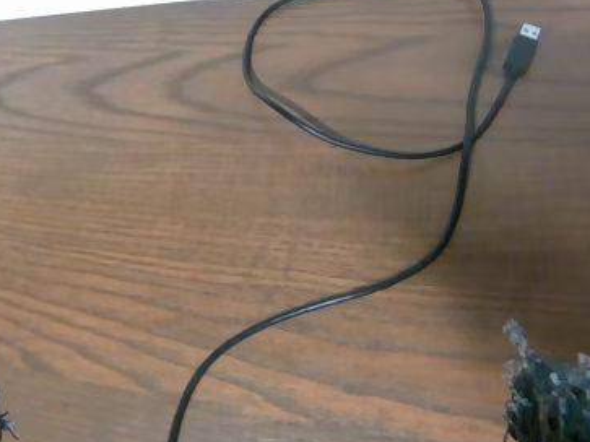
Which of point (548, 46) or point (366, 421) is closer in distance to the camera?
point (366, 421)

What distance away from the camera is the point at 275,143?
393 millimetres

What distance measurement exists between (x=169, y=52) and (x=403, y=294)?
296 mm

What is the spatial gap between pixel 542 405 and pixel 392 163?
28.9cm

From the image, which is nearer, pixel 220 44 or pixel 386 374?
pixel 386 374

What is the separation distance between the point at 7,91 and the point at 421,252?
0.415 meters

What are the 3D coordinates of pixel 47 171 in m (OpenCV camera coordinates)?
(-0.210, -0.042, 0.427)

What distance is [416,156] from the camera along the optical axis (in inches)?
14.26

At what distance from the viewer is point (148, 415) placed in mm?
319

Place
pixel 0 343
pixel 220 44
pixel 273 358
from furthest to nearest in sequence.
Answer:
pixel 220 44 → pixel 0 343 → pixel 273 358

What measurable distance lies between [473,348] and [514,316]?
2.9 centimetres

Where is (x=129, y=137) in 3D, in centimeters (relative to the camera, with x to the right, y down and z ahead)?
(-13.8, -7.0, 42.7)

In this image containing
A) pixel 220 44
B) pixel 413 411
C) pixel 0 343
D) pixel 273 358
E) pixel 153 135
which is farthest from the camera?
pixel 220 44

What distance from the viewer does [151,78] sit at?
45.2cm

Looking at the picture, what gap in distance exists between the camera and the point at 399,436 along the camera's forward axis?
0.289m

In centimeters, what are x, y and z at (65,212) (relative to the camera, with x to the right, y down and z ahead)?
(-18.3, -0.7, 40.4)

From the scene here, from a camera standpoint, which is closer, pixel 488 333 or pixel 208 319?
pixel 488 333

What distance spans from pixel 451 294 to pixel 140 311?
199 millimetres

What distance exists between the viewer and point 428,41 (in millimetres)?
407

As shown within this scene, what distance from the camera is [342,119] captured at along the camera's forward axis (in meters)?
0.391

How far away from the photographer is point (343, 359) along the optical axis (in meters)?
0.313

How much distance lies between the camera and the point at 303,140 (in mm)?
390

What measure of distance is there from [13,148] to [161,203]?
0.172 meters
